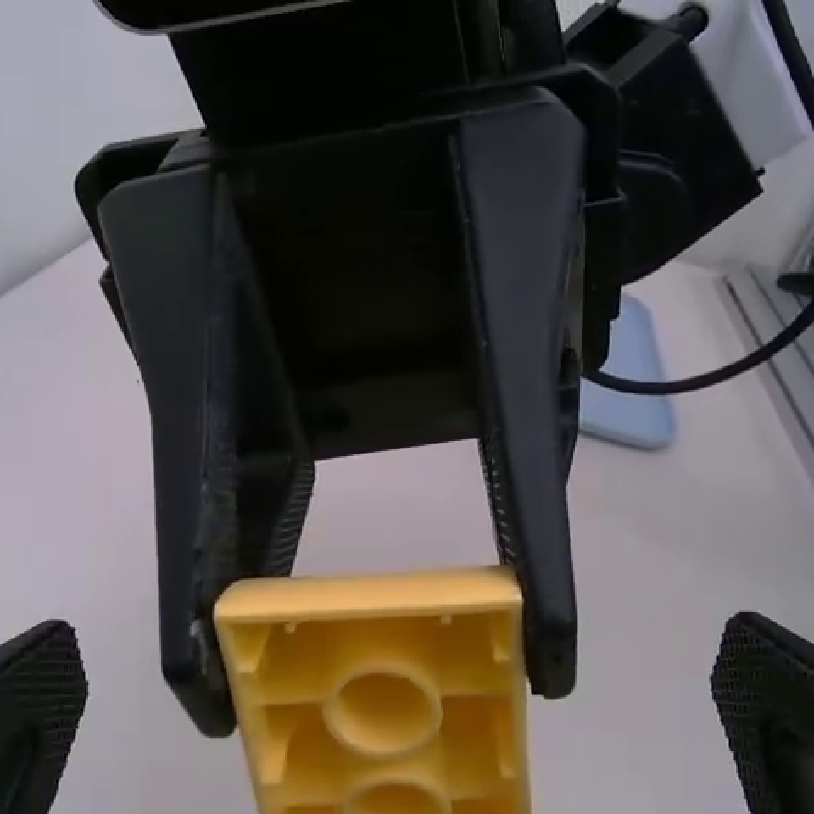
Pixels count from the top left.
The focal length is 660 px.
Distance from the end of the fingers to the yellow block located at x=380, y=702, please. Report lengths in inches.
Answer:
about 0.9 in
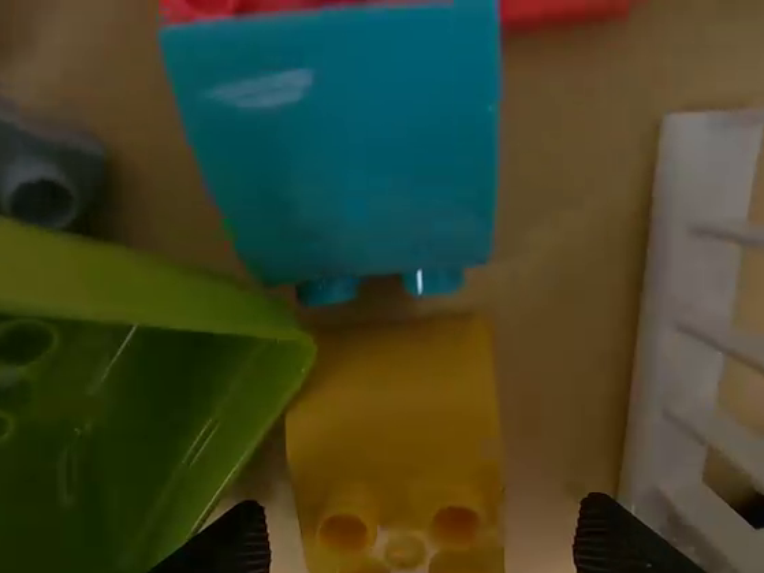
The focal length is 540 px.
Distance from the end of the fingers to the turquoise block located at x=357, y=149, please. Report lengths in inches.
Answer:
about 2.6 in
